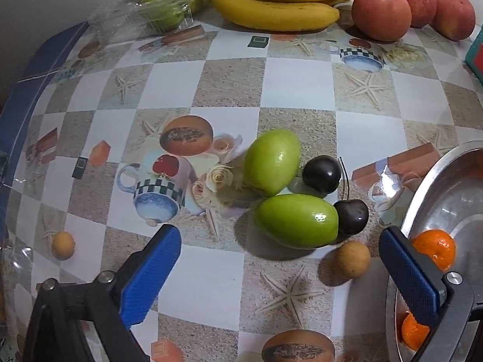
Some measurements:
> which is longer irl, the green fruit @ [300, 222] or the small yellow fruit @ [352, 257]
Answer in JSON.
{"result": "green fruit"}
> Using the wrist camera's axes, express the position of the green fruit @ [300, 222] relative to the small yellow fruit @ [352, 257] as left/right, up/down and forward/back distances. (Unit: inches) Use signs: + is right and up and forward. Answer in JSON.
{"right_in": -1.4, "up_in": 1.0, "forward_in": 0.1}
